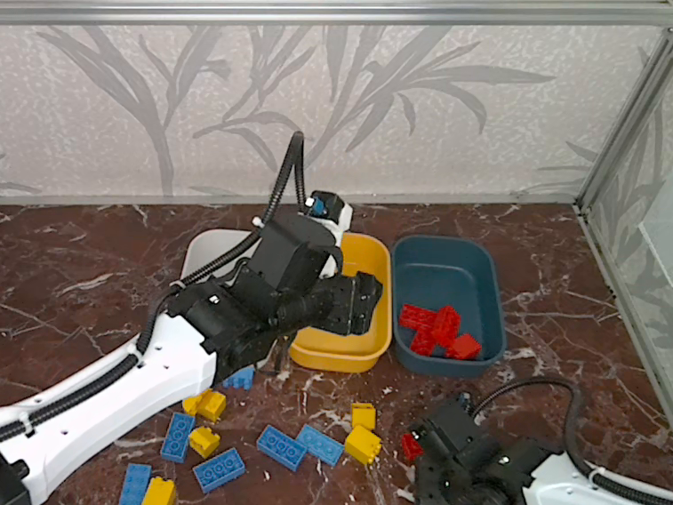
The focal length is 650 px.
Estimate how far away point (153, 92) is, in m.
1.095
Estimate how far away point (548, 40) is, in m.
1.029
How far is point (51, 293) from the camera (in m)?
1.101
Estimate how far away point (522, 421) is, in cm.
96.7
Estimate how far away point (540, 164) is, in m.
1.219
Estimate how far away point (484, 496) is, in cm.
63.5
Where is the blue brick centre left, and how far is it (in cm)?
(278, 445), 90.7 cm
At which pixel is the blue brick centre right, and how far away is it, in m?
(311, 440), 0.930 m
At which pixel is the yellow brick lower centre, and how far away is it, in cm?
(362, 442), 90.3 cm
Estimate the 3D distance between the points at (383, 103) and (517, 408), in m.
0.538
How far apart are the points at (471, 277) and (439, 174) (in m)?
0.233
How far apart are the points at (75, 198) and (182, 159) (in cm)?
23.0
